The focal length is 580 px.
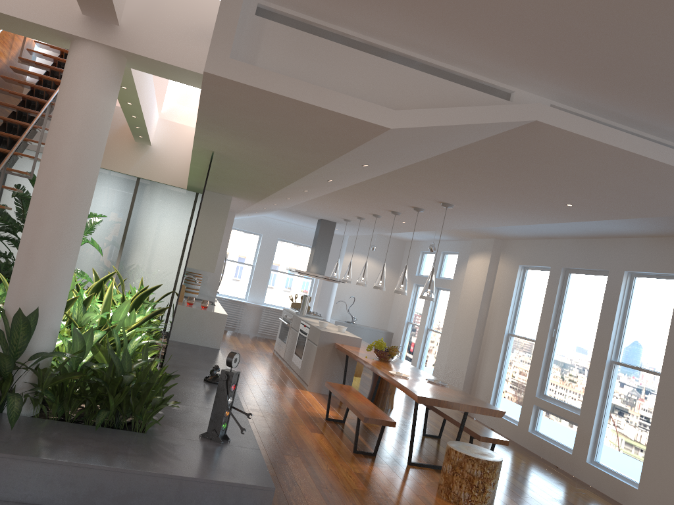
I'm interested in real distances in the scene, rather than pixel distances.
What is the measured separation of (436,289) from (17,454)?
8.84 meters

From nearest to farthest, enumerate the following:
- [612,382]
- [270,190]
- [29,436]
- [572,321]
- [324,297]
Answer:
[29,436], [270,190], [612,382], [572,321], [324,297]

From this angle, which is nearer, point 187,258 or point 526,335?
point 187,258

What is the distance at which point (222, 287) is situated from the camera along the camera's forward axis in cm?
1241

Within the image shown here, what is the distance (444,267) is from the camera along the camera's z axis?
10.9 meters

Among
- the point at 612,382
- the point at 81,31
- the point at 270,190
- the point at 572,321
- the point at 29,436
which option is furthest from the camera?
the point at 572,321

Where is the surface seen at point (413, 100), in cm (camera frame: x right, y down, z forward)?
(38, -76, 289)

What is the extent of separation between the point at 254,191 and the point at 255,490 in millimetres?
3717

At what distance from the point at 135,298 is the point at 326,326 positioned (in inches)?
121

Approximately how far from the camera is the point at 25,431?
3.10 metres

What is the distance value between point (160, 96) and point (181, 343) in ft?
10.6

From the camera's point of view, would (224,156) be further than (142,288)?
No

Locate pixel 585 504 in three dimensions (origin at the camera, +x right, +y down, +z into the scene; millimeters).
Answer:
(2319, 2355, 5447)

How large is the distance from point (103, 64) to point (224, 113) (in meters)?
0.92

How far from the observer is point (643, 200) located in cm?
402

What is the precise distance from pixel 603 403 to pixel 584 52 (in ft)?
16.3

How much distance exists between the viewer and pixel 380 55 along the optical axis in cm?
289

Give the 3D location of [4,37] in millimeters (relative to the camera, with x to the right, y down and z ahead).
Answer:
(-3521, -2279, 6190)

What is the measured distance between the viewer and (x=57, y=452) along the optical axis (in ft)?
9.61

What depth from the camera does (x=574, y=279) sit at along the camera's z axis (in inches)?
288

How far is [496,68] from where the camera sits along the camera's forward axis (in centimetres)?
286

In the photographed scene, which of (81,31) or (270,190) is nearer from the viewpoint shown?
(81,31)

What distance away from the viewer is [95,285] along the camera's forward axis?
622 cm
